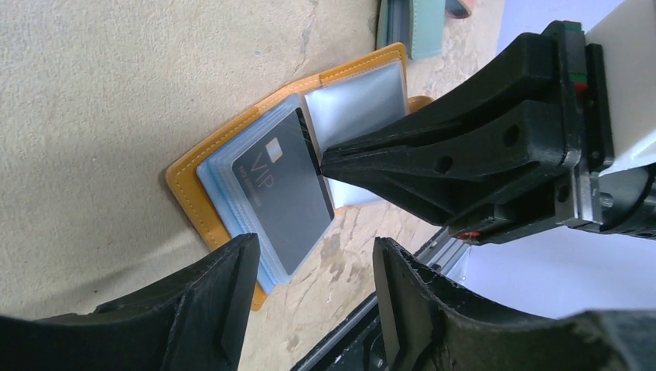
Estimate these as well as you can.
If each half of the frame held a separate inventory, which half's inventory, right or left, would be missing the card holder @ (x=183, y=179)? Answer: right
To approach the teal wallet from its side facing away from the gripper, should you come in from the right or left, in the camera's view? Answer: right
